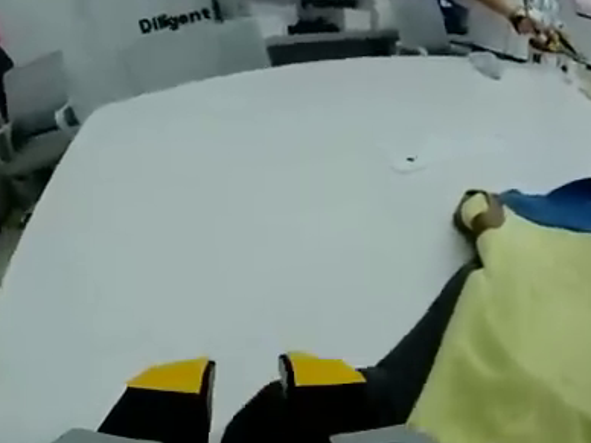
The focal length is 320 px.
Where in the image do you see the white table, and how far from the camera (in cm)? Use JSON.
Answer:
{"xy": [313, 183], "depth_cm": 34.6}

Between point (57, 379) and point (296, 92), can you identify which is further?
point (296, 92)

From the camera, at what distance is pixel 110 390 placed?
0.162 m

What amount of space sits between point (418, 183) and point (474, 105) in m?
0.378

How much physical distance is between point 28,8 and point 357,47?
98.54 inches

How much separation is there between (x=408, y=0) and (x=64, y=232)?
232.6 centimetres

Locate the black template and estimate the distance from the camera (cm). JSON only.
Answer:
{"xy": [427, 335], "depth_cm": 18.4}

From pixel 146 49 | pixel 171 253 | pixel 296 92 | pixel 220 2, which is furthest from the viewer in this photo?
pixel 220 2

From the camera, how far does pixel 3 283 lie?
22.4 centimetres

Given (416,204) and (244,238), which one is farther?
(416,204)

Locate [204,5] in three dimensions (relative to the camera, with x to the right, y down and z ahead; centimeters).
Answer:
(-59.4, -161.6, 195.0)

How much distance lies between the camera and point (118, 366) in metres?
0.178

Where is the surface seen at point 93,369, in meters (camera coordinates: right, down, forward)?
(-0.132, 0.104, 0.173)

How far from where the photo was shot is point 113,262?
255 mm

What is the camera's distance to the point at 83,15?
1.515 metres

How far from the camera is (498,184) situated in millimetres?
338

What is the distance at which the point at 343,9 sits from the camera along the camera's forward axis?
1.921 metres

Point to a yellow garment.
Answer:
(556, 350)

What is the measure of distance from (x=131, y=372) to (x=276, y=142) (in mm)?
340

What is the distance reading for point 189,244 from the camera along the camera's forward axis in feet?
0.906
